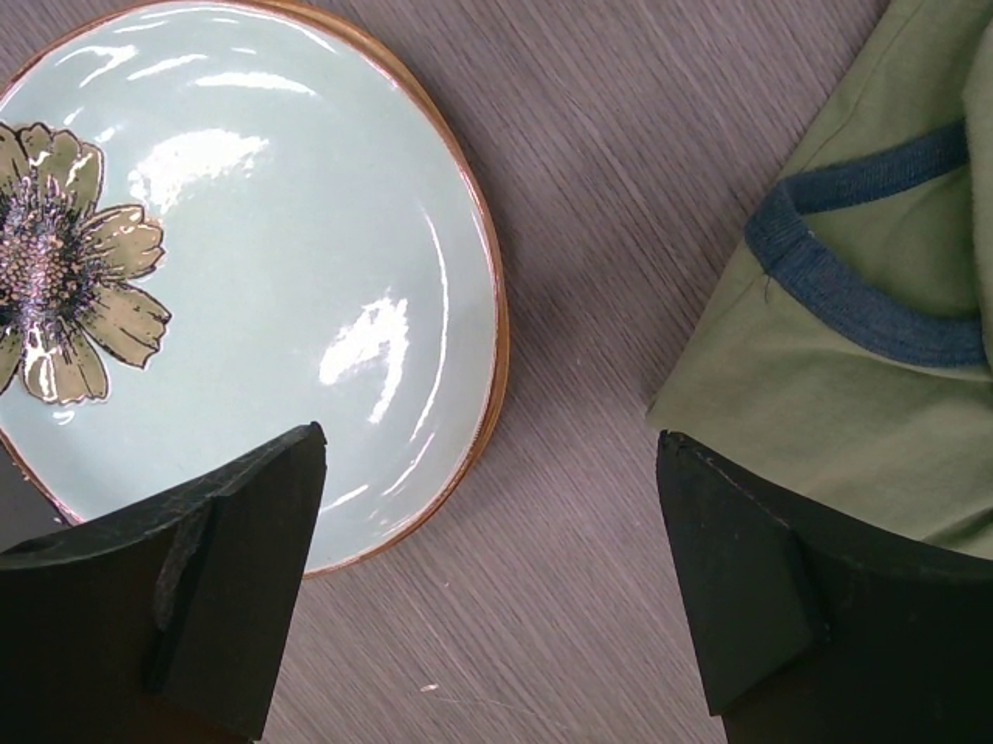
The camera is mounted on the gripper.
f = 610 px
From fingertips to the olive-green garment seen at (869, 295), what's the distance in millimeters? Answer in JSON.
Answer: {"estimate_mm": 125}
